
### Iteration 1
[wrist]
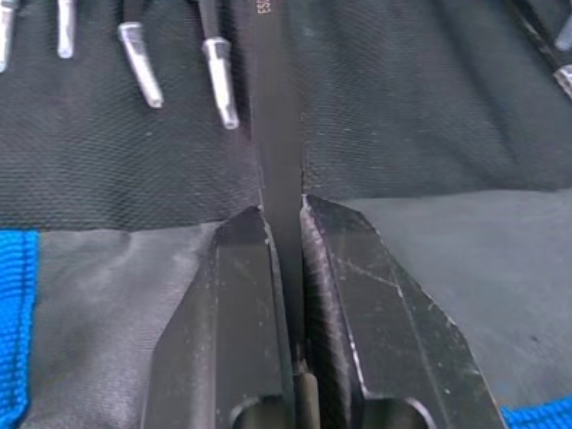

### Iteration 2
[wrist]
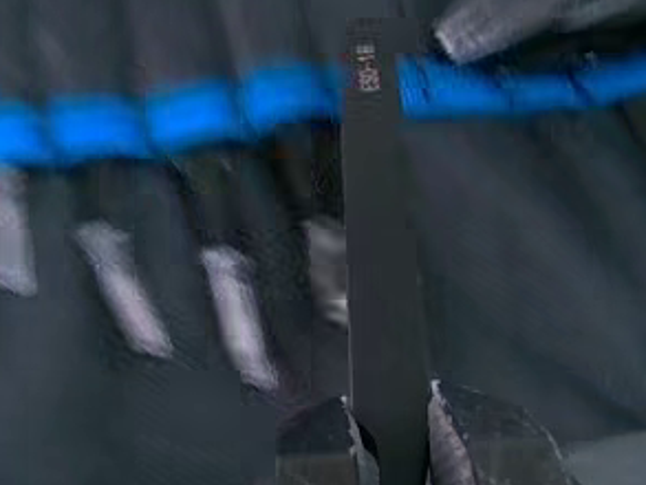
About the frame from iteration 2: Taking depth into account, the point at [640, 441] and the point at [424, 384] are 3.0 inches apart.
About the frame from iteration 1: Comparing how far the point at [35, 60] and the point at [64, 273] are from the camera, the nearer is the point at [64, 273].
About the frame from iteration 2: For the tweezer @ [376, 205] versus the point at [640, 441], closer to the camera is the tweezer @ [376, 205].
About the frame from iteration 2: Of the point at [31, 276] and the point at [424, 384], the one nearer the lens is the point at [424, 384].
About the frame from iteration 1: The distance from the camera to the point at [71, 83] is 4.9 inches.
